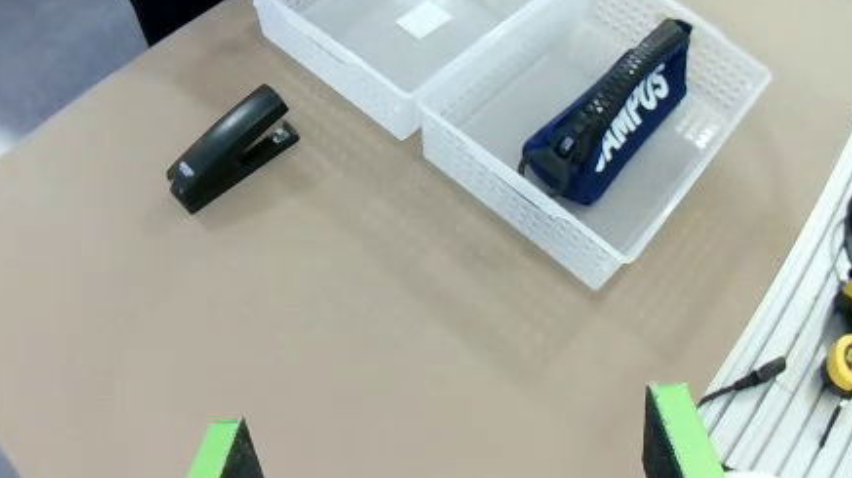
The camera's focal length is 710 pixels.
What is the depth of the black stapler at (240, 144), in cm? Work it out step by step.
True span ~ 11.5 cm
Endpoints: (176, 195), (286, 108)
Span in pixels = sqrt((286 - 176)**2 + (195 - 108)**2) = 140 px
Depth = focal length * true span / span in pixels = 710 * 11.5 / 140 = 58.3 cm
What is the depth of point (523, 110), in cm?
65.7
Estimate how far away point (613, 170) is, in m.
0.599
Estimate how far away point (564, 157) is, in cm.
54.7
